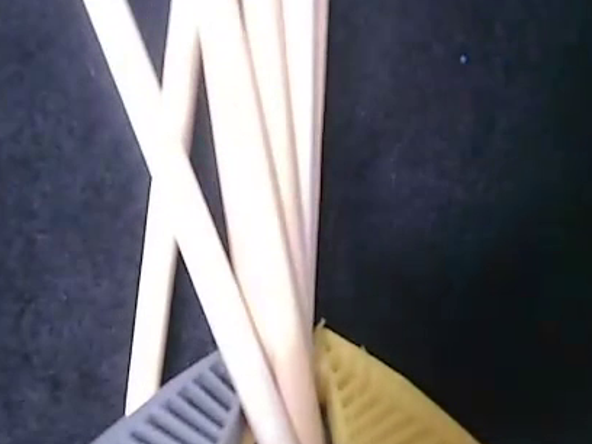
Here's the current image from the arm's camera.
the spot at pixel 533,25 camera distance (millimeters) = 98
the spot at pixel 550,174 camera depth (millimeters) = 102
the spot at pixel 462,341 depth value (millimeters) = 112
the spot at pixel 74,279 depth estimate (millimeters) = 111
distance camera to the spot at pixel 9,76 (millimeters) = 103
